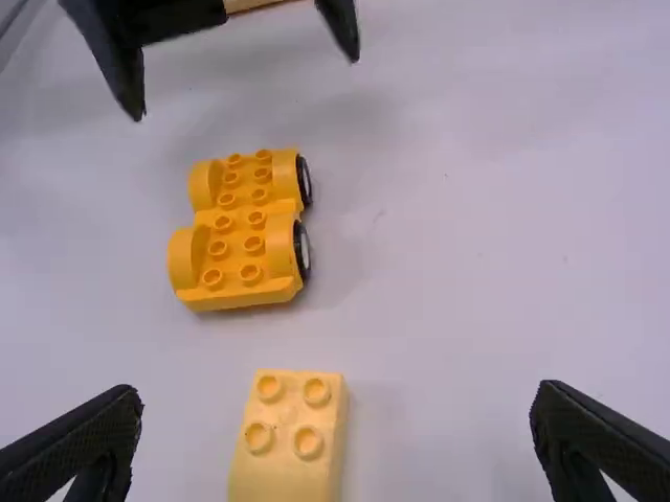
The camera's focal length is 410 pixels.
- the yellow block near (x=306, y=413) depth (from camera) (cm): 13.7
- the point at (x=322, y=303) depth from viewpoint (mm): 189
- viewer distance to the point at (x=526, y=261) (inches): 7.3
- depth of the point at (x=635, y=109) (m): 0.243
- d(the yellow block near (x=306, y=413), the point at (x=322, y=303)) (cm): 6.0
